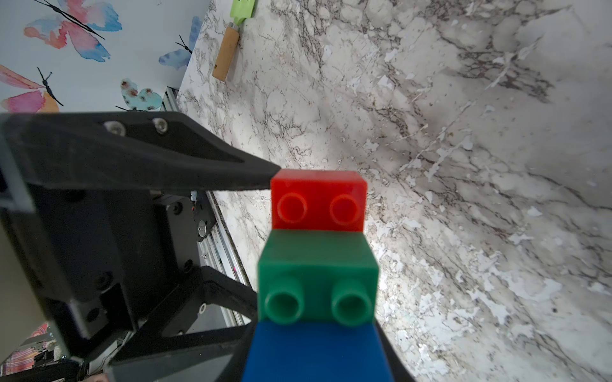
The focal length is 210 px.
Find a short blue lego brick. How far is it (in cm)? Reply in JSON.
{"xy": [341, 361], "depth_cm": 5.5}
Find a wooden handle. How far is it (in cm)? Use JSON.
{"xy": [230, 37], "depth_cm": 36.4}
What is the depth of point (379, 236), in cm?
21.6
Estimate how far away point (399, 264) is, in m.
0.20
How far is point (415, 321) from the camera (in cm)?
19.4
